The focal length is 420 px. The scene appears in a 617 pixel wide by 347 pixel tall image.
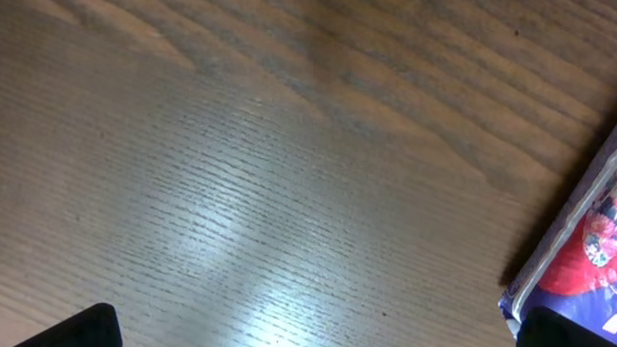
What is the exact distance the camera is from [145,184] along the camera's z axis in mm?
230

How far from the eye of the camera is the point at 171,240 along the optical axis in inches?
9.36

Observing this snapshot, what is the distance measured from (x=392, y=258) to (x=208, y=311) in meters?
0.113

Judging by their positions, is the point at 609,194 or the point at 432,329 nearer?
the point at 609,194

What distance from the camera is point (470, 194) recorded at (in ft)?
0.730

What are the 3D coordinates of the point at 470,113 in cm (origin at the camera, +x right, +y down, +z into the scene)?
(8.2, -3.0, 21.1)

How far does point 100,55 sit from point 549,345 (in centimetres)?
22.2

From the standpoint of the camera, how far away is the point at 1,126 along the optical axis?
0.225 m

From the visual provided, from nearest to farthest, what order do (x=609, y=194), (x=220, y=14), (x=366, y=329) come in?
(x=609, y=194) < (x=220, y=14) < (x=366, y=329)

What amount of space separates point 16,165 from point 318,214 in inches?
6.61

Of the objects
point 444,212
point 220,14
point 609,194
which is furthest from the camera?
point 444,212

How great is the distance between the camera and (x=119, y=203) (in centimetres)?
23.4

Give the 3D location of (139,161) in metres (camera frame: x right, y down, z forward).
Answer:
(-0.091, -0.006, 0.226)

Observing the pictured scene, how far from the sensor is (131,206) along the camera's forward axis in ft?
0.766

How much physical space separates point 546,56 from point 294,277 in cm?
17.5

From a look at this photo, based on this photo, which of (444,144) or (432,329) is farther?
(432,329)

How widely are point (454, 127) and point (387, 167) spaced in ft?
0.130

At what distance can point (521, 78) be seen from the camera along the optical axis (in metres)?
0.206

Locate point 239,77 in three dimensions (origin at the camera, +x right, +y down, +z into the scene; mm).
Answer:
(-34, -48, 212)

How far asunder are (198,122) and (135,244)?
0.081 m

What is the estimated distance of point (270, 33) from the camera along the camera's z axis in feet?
0.676

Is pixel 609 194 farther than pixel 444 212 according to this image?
No

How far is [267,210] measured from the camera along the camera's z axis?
0.230 m
